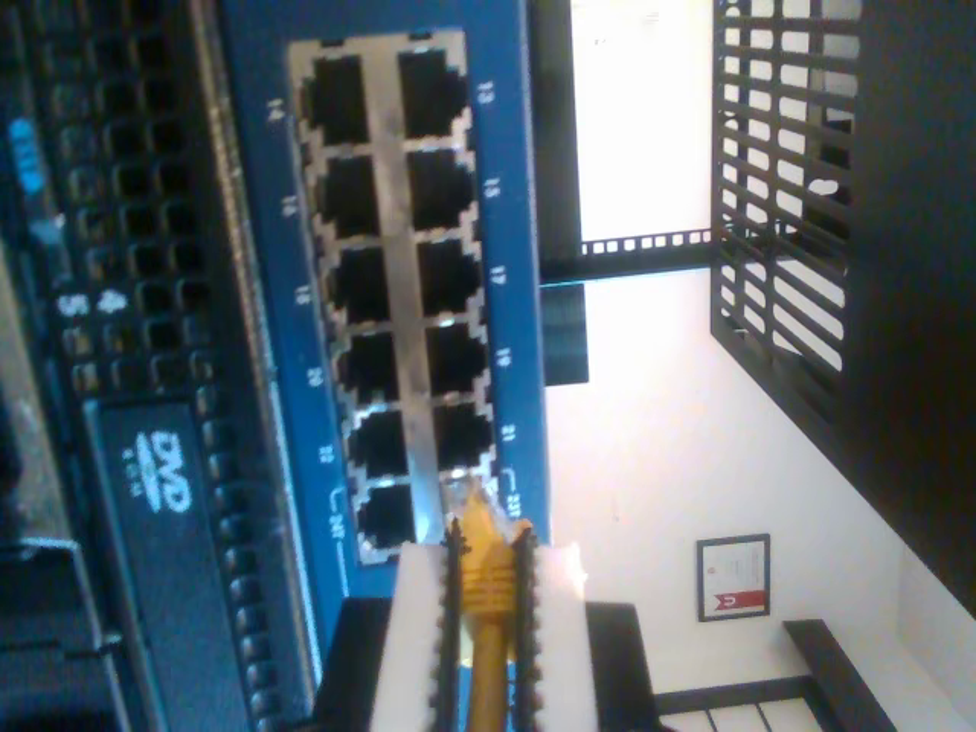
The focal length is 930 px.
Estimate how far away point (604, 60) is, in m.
2.60
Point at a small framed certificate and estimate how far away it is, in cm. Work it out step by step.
Location: (734, 565)
Edge pixels: (697, 577), (769, 577)
Size in pixels = 769 - 697 = 72 px
Physical size ≈ 29.4 cm
Distance from the camera = focal length · physical size / size in pixels = 930 · 29.4 / 72 = 379.8 cm
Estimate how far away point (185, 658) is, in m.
0.16
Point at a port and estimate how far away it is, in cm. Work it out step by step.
Location: (449, 273)
Edge pixels: (446, 242), (454, 313)
Size in pixels = √((454 - 446)² + (313 - 242)²) = 71 px
Physical size ≈ 1.2 cm
Distance from the camera = focal length · physical size / size in pixels = 930 · 1.2 / 71 = 15.7 cm
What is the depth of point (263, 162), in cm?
14.2
